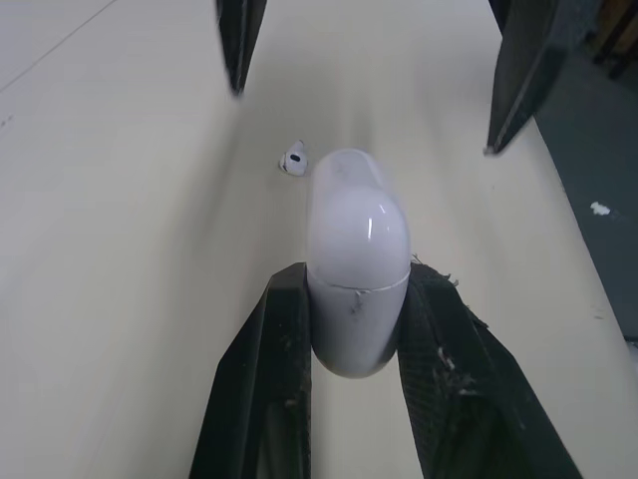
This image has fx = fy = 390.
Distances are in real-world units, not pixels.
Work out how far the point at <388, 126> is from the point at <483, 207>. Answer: 9.4 cm.
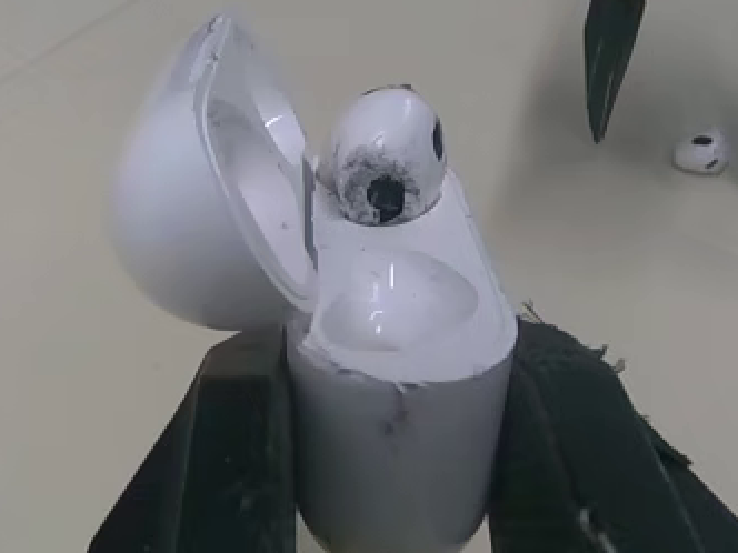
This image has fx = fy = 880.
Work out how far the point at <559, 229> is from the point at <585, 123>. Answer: 7.1 cm.
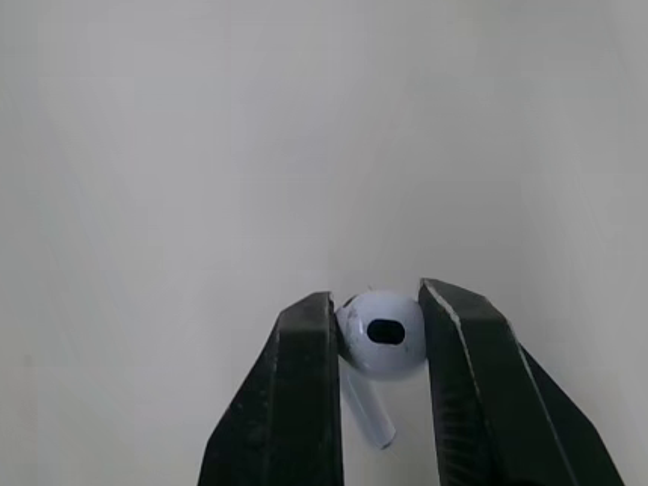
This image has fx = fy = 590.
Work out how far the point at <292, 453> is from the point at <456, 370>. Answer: 2.5 cm.
